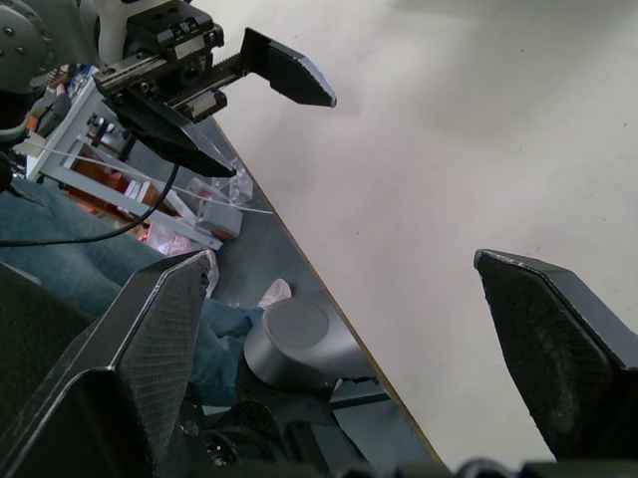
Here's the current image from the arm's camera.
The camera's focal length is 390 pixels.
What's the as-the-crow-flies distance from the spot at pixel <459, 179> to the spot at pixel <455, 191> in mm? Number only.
6

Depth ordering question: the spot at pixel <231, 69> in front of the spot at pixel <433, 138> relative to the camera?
No.

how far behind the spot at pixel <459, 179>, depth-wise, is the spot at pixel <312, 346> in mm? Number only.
181

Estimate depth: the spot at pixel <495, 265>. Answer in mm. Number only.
95

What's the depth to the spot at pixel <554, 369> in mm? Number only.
70

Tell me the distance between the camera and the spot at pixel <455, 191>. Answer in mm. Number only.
175

